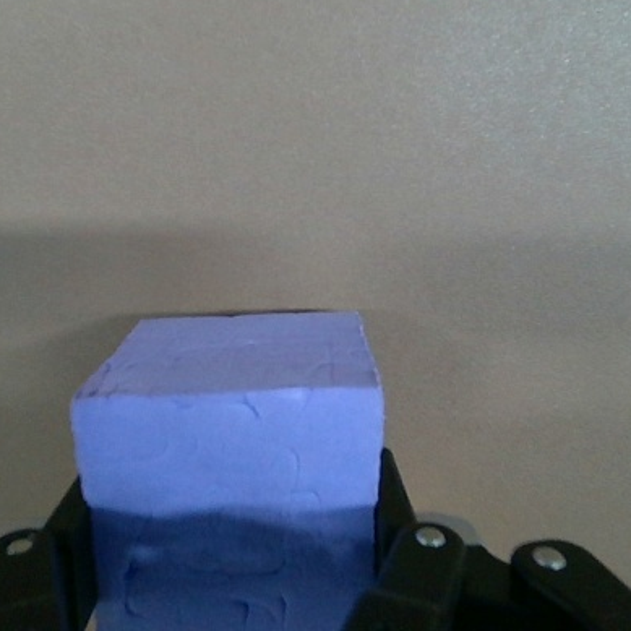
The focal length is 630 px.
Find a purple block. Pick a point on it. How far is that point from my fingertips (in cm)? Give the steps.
Where the fingertips would meet: pixel (243, 472), depth: about 16.4 cm
Purple block: pixel (227, 432), depth: about 13.4 cm
Ahead = object depth - fingertip depth = 13.4 - 16.4 = -3.0 cm
Right of the fingertips: about -0.1 cm
Down from the fingertips: about -2.0 cm
Total distance = sqrt(ahead^2 + right^2 + down^2) = sqrt((-3.0)^2 + (-0.1)^2 + (-2.0)^2) = 3.6 cm
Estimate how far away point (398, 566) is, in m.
0.10
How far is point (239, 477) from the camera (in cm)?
13.6
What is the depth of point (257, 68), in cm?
18.7
